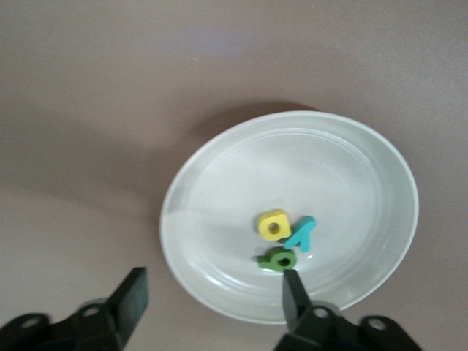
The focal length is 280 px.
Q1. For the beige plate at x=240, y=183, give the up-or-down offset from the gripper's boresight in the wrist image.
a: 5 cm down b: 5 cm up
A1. b

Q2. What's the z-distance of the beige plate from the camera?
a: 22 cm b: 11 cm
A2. a

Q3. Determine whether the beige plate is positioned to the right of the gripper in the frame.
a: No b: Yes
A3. b

